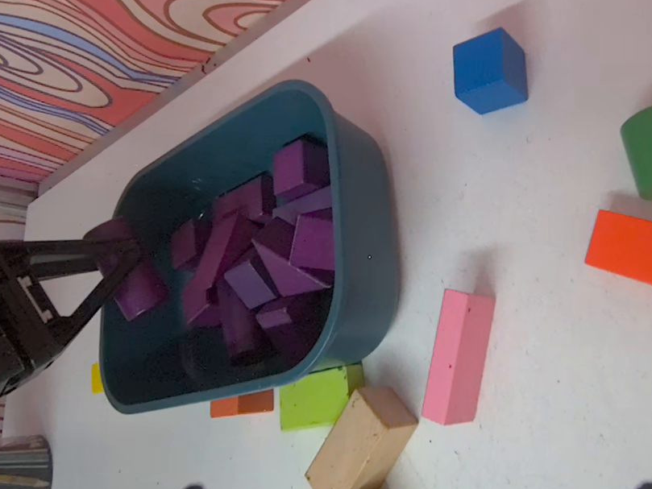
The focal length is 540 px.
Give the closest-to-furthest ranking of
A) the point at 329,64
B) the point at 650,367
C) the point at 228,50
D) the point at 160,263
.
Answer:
the point at 650,367
the point at 329,64
the point at 160,263
the point at 228,50

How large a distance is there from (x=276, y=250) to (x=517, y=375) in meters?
0.164

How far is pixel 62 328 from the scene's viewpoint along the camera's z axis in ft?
1.124

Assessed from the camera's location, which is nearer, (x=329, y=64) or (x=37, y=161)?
(x=329, y=64)

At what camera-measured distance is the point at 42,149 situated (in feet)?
2.456

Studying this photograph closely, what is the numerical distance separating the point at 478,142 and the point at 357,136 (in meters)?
0.072

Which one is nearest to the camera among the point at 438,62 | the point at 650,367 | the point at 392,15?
the point at 650,367

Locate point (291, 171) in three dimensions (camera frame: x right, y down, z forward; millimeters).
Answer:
(-21, -47, 373)

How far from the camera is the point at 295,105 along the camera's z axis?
34.6 cm

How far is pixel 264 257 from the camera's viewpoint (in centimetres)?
35.6

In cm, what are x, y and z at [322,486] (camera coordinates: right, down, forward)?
(0.1, 12.4, 31.4)

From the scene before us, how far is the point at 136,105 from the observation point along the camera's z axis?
65.2 centimetres

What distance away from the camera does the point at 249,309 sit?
15.48 inches

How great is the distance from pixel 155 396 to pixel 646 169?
0.350m

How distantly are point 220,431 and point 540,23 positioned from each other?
348mm

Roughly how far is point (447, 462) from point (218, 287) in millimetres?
200

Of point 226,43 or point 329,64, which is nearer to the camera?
point 329,64

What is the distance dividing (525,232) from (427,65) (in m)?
0.128

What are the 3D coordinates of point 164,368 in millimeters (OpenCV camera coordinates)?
(-121, 89, 462)

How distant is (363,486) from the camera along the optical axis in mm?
307

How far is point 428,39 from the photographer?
34.1cm

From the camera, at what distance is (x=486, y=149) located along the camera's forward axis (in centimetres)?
29.9

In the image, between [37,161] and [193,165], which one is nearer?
[193,165]
